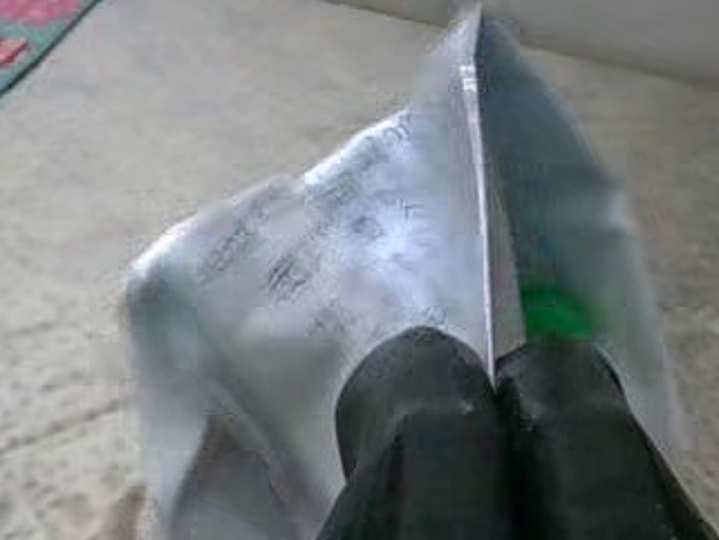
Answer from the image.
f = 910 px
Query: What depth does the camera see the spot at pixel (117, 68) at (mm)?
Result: 978 millimetres
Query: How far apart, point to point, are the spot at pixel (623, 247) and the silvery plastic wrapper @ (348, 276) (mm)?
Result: 43 millimetres
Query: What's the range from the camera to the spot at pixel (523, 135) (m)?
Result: 0.128 metres
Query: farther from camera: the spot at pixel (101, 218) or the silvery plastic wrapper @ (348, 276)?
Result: The spot at pixel (101, 218)
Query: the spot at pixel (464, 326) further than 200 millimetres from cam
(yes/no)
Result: No
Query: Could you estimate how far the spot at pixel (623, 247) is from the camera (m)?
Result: 0.138 metres
